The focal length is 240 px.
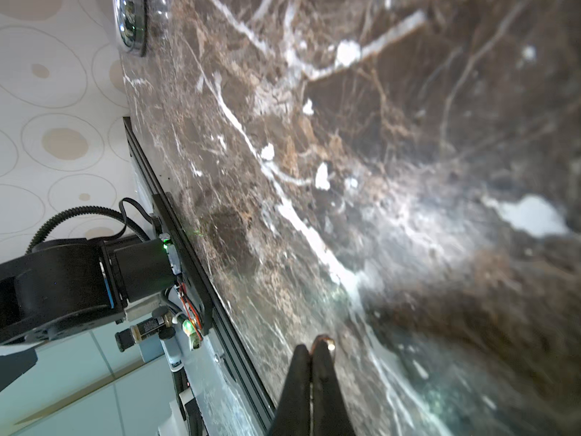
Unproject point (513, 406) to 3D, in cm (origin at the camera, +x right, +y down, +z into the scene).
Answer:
(5.7, 4.5, 5.8)

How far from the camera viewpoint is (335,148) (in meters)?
0.087

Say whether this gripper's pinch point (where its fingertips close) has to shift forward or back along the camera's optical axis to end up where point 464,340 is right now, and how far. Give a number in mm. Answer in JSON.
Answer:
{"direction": "back", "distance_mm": 31}

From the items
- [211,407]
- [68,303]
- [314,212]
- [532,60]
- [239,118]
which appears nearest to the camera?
[532,60]

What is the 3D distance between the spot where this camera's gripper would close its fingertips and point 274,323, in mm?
73

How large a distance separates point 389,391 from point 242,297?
13.3 centimetres

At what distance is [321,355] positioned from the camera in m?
0.083

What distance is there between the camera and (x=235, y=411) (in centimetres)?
29.5

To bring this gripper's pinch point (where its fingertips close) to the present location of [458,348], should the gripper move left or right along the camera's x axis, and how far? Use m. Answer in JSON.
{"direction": "right", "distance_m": 0.040}

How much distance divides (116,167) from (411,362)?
623 mm

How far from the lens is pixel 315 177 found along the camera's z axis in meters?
0.099

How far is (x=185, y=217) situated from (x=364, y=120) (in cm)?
26.6

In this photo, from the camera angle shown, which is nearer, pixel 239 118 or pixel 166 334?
pixel 239 118

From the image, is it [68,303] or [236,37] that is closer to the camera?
[236,37]

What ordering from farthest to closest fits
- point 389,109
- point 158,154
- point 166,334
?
point 166,334 > point 158,154 > point 389,109

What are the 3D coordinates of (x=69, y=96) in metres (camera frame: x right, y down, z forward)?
(-0.360, -0.186, 0.432)

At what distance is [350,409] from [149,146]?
38.6 centimetres

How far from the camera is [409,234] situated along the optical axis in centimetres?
7.1

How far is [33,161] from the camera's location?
18.08 inches

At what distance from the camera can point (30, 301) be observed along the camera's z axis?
23.8 cm

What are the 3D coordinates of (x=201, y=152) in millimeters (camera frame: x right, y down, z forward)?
(-68, -48, 198)

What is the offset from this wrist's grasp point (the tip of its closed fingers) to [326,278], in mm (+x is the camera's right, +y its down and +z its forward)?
(8, -25, 13)

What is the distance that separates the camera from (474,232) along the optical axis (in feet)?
0.185

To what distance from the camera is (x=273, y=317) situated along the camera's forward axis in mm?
163

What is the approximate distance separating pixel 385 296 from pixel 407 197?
0.114 feet

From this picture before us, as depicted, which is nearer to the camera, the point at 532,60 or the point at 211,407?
the point at 532,60

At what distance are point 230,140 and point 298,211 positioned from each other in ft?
0.231
